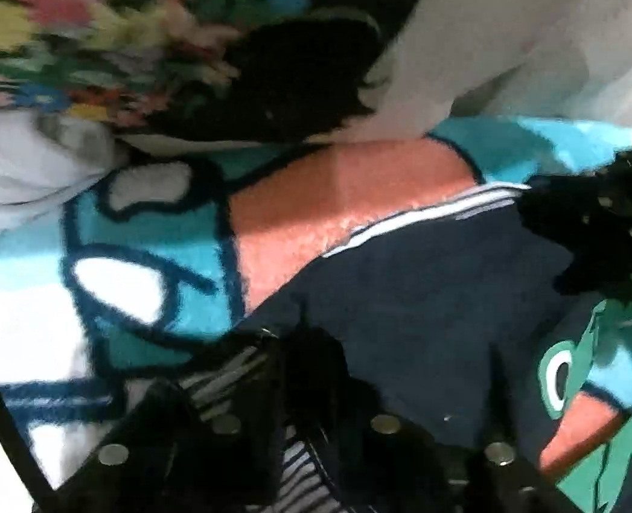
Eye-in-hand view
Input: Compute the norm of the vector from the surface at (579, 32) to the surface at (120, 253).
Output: 29.4 cm.
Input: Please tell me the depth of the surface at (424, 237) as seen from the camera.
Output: 15.6 cm.
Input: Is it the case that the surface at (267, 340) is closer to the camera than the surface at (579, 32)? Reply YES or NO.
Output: YES.
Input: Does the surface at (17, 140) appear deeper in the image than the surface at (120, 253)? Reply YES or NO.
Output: NO.
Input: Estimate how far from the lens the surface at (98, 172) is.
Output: 12.4 cm.
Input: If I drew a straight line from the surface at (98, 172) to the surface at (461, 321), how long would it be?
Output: 15.8 cm.
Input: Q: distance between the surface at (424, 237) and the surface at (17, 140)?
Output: 16.1 cm.
